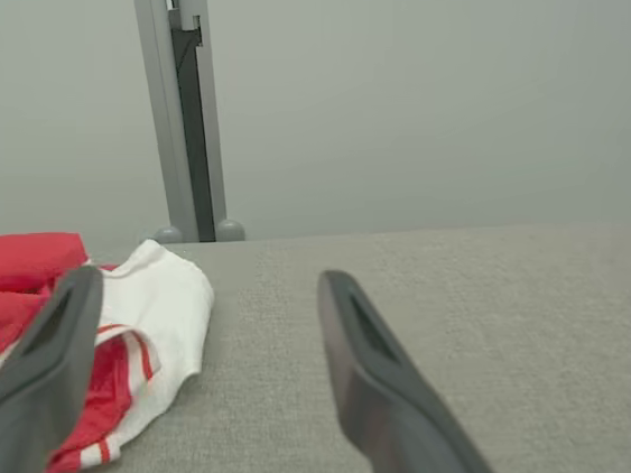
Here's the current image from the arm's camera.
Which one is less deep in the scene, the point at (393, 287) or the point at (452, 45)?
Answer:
The point at (393, 287).
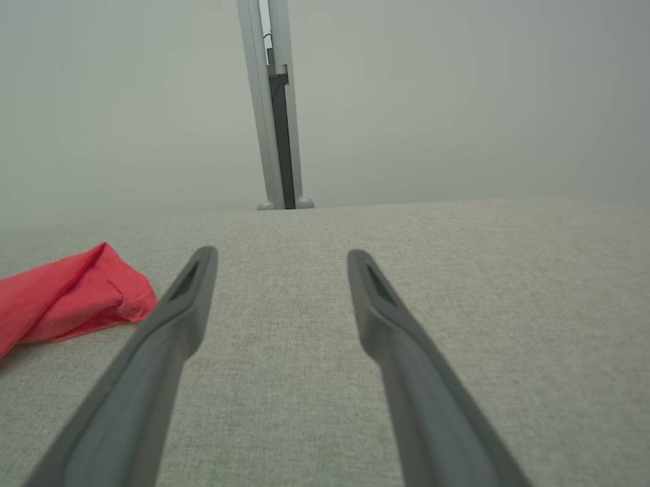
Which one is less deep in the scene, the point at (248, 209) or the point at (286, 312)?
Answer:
The point at (286, 312).
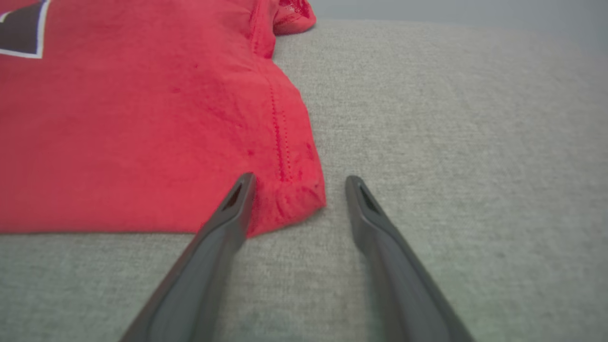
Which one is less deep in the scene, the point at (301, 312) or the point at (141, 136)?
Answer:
The point at (301, 312).
